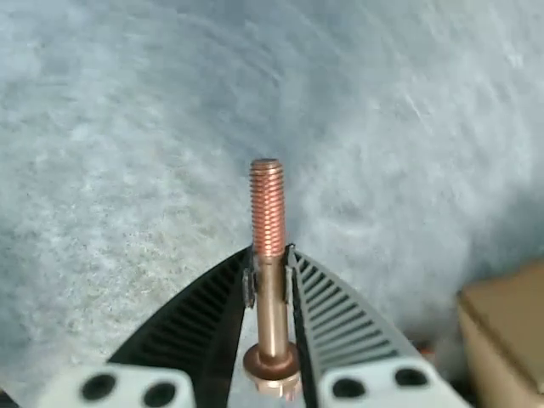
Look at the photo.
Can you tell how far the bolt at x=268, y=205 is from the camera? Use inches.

~4.8 in.

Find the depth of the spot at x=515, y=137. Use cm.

~15.1 cm.

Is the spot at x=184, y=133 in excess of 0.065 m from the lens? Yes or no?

Yes.

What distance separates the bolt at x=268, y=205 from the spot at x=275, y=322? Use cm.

~3.9 cm.

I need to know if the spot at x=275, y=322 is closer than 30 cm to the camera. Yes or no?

Yes.

